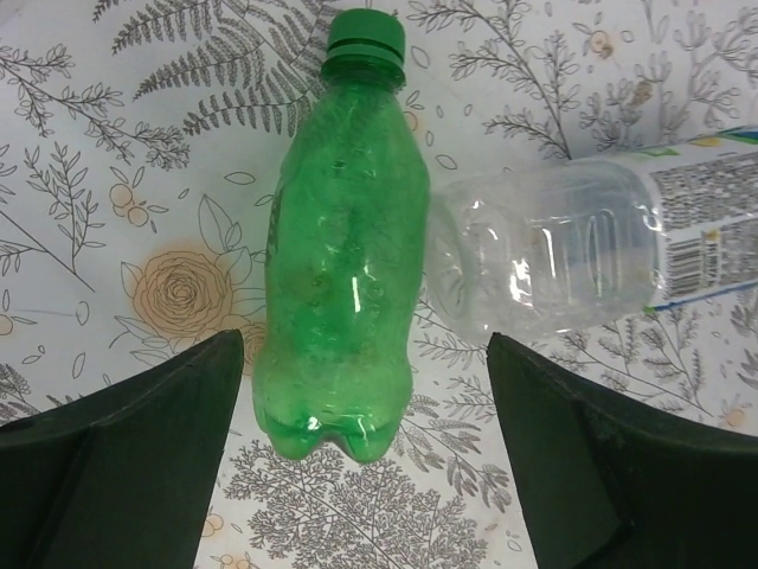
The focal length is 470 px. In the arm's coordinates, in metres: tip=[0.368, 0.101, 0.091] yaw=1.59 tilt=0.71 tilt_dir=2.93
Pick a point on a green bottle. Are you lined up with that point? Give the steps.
Green bottle: pixel (333, 379)
Spot straight below the gripper: (360, 336)
Error right in the image ≈ -0.010 m
Error up in the image ≈ -0.014 m
Image right, in the arm's axes = (cos(yaw), sin(yaw)) = (cos(1.59), sin(1.59)) = (-0.019, 1.000)
Image up, in the arm's axes = (-sin(yaw), cos(yaw)) = (-1.000, -0.019)
Move = error right * image right + error up * image up = -0.010 * (-0.019, 1.000) + (-0.014) * (-1.000, -0.019) = (0.014, -0.010) m
New position = tip + move = (0.368, 0.101) + (0.014, -0.010) = (0.382, 0.091) m
Distance to move = sqrt(0.014^2 + (-0.010)^2) = 0.017 m
Lined up (within 0.02 m)? 0.017 < 0.02, so yes
